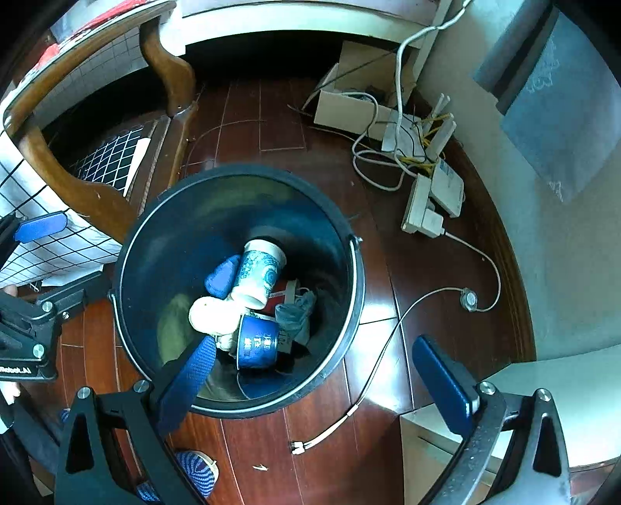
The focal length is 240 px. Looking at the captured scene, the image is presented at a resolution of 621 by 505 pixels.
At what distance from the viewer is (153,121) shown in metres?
0.46

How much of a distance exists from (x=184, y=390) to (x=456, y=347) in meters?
0.51

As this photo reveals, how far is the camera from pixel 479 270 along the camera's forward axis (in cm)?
47.5

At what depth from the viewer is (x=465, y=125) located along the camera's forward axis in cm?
48.5

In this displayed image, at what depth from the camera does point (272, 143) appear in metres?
0.56

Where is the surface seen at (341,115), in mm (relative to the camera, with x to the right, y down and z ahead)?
(78, -399, 529)

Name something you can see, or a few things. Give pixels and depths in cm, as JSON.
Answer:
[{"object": "crumpled pale wad", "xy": [209, 312], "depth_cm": 30.3}, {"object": "black round bin", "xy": [128, 248], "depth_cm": 18.9}, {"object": "grey-blue bag", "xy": [296, 315], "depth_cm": 33.9}, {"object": "patterned paper cup", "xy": [257, 274], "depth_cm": 32.4}, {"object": "blue cloth", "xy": [223, 274], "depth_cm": 33.7}, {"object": "dark blue cup", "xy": [255, 345], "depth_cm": 28.9}]

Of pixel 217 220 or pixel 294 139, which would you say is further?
pixel 294 139

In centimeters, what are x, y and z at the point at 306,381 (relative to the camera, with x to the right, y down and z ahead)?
(-0.4, 8.3, 16.3)

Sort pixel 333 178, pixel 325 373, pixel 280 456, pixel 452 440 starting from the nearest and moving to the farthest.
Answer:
pixel 325 373 < pixel 452 440 < pixel 280 456 < pixel 333 178

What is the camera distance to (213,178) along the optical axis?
222 mm

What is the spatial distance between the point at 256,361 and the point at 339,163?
18.89 inches

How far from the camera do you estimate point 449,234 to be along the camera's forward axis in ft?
1.62

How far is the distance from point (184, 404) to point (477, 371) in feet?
1.83

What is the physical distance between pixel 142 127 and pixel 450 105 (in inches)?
35.53

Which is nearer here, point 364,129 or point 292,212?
point 292,212

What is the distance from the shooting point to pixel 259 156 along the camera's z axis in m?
0.54

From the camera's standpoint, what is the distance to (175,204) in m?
0.22
